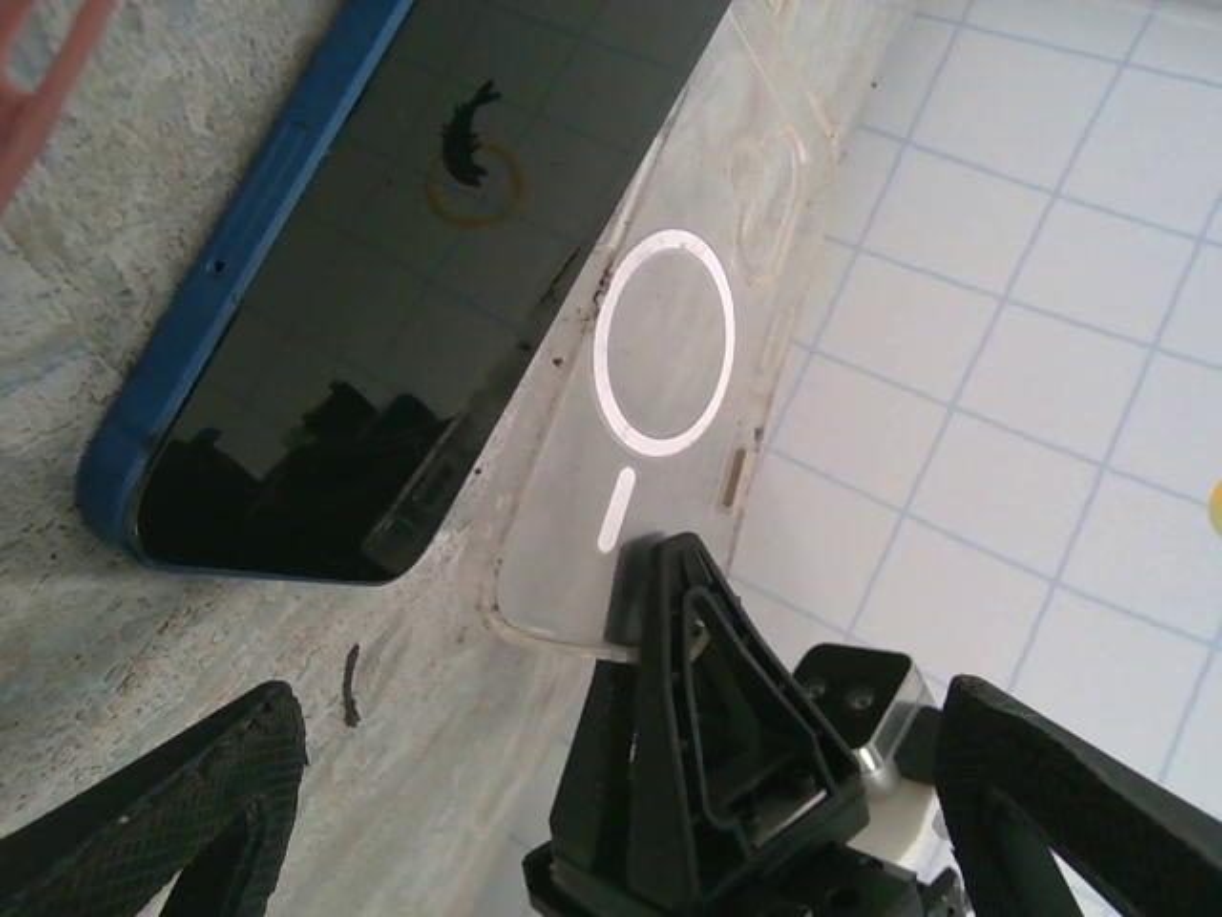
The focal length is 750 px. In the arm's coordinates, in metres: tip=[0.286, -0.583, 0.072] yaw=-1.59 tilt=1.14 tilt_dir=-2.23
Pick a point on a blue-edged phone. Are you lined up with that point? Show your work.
Blue-edged phone: pixel (298, 425)
Spot straight below the gripper: (310, 539)
Offset right in the image ≈ 0.009 m
Offset up in the image ≈ 0.018 m
Image right, in the arm's axes = (cos(yaw), sin(yaw)) = (cos(-1.59), sin(-1.59)) = (-0.019, -1.000)
Image up, in the arm's axes = (-sin(yaw), cos(yaw)) = (1.000, -0.019)
Move = offset right × image right + offset up × image up = 0.009 × (-0.019, -1.000) + 0.018 × (1.000, -0.019) = (0.018, -0.009) m
Goal = tip + move = (0.286, -0.583) + (0.018, -0.009) = (0.304, -0.592) m
Length of the move = √(0.018² + (-0.009)²) = 0.02012 m
Lined up (within 0.02 m)? 0.02012 ≥ 0.02, so no
